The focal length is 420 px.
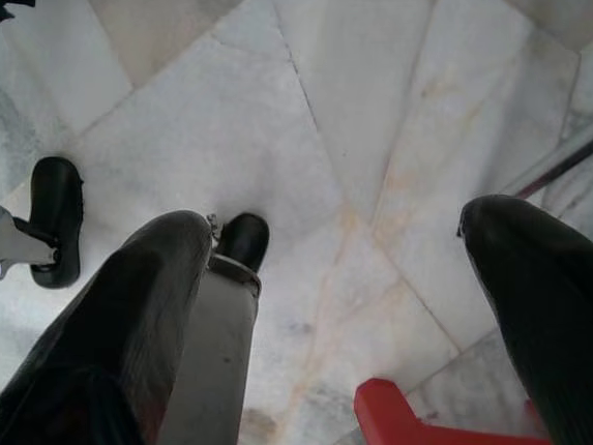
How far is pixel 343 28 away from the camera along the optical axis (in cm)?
60.1

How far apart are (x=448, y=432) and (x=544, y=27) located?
589 millimetres

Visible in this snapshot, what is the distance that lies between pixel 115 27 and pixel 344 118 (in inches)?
13.67

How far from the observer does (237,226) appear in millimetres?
609

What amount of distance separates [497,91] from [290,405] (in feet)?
1.934

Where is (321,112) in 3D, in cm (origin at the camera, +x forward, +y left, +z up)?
(61.8, -3.6, 16.1)

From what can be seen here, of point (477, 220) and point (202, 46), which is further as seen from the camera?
point (202, 46)

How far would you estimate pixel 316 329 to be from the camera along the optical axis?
2.215 feet

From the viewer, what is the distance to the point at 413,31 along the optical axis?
608 mm

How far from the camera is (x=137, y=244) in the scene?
0.258ft

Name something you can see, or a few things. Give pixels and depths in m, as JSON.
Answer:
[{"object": "marble floor", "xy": [366, 118], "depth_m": 0.624}]

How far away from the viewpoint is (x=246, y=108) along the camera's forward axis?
611mm

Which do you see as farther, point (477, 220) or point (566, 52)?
point (566, 52)

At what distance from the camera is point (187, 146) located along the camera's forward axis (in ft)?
2.019

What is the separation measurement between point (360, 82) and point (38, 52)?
0.458m

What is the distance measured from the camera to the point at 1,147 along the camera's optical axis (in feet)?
1.978

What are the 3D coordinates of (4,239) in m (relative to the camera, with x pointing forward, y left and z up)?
(0.470, 0.334, -0.020)
